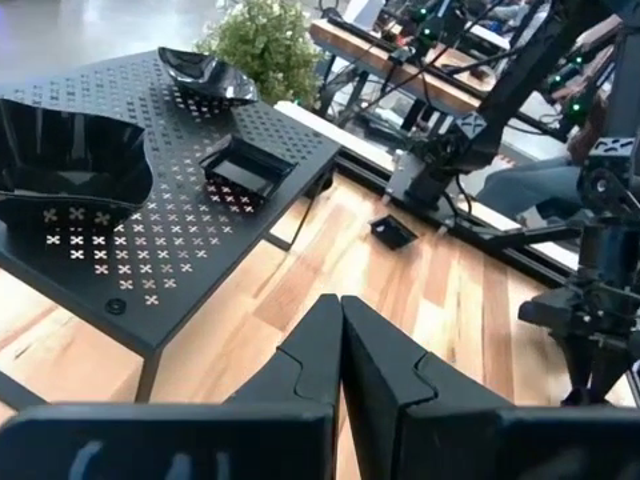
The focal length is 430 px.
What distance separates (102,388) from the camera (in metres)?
0.325

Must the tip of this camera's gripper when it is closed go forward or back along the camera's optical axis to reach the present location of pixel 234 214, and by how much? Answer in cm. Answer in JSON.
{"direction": "forward", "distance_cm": 19.1}

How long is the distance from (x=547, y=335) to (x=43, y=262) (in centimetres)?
64.2

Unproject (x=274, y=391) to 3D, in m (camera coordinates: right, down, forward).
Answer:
(-0.006, 0.021, 0.060)

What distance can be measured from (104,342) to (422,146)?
1.844ft

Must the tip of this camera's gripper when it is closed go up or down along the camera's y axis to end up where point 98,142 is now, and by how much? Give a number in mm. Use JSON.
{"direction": "up", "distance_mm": 82}

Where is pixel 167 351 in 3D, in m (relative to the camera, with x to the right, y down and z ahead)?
(-0.134, 0.097, 0.372)

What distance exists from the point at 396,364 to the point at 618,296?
51.2 cm

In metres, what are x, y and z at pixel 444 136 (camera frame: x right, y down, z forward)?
(0.195, -0.162, 0.685)

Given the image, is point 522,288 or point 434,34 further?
point 434,34

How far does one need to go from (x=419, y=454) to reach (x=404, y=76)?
6.284 ft

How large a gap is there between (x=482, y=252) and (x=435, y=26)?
1.411 metres

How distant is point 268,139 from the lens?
404 mm

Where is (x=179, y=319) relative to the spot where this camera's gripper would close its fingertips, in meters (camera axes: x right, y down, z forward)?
(-0.079, 0.020, 0.108)

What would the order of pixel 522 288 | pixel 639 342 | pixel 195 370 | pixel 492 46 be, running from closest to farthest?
pixel 195 370 < pixel 639 342 < pixel 522 288 < pixel 492 46

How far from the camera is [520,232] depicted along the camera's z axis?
73.0 centimetres

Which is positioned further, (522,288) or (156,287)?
(522,288)

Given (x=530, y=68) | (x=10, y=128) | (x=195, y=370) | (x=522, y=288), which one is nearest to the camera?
(x=10, y=128)

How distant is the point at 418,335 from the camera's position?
0.522 meters

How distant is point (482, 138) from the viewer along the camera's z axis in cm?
64.8

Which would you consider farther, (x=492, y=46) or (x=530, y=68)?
(x=492, y=46)

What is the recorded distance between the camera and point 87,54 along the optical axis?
2834 mm

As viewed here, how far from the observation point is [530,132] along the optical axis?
183.9 centimetres

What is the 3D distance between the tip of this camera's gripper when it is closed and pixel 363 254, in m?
0.497

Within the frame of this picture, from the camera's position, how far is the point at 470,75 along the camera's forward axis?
1909 millimetres

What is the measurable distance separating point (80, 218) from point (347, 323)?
0.192 metres

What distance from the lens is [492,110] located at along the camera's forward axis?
630mm
